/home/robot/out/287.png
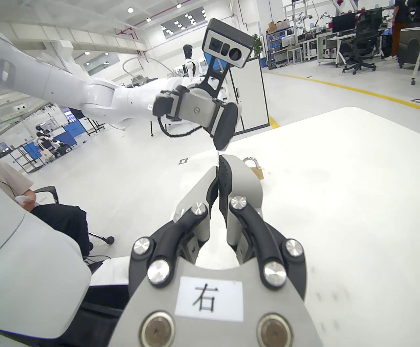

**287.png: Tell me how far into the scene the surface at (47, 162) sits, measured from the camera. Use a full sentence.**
The surface at (47, 162) appears at a camera distance of 15.5 ft.

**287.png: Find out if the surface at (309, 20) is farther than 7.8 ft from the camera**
Yes.

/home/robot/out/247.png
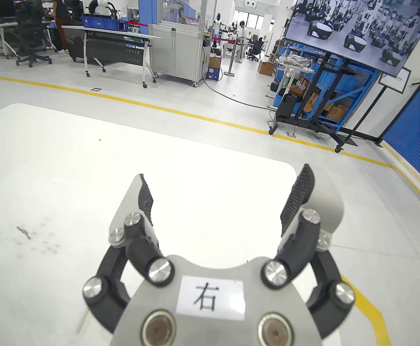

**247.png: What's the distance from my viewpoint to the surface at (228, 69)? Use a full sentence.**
From where the picture was taken, the surface at (228, 69) is about 13.6 ft away.

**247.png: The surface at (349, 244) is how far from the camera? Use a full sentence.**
Looking through the camera, the surface at (349, 244) is about 3.7 ft away.

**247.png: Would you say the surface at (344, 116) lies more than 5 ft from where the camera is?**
Yes.

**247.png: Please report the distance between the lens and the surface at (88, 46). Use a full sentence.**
The camera is separated from the surface at (88, 46) by 7.9 ft.

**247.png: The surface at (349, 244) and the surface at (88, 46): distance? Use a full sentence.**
The estimated distance from the surface at (88, 46) to the surface at (349, 244) is 14.0 ft.

